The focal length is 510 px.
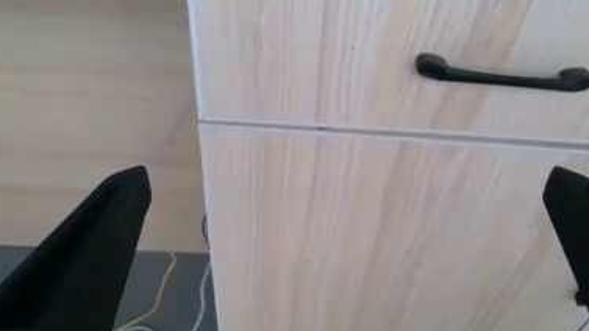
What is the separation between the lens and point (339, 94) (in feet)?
1.138

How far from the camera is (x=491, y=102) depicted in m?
0.347

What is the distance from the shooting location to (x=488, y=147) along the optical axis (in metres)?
0.375

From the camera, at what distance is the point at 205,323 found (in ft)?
3.772

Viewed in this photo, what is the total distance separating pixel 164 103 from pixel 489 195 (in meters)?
0.711

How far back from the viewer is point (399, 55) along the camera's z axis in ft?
1.065

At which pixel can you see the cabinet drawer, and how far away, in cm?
(441, 46), 32.0 cm

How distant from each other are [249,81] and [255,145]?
5.5 centimetres

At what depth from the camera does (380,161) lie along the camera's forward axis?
38.8 centimetres

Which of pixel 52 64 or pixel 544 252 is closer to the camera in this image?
pixel 544 252

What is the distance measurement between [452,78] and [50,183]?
104.0 cm

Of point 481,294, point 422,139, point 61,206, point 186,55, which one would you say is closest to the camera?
point 422,139

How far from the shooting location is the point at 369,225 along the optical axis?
44.2 cm

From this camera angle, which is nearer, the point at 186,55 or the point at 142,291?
the point at 186,55

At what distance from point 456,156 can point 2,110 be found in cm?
93.3

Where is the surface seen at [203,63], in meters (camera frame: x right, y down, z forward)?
(-0.055, -0.062, 0.333)

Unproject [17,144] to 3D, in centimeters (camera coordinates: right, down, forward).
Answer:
(-55.3, -3.9, 108.1)

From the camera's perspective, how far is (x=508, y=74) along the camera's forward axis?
331 millimetres
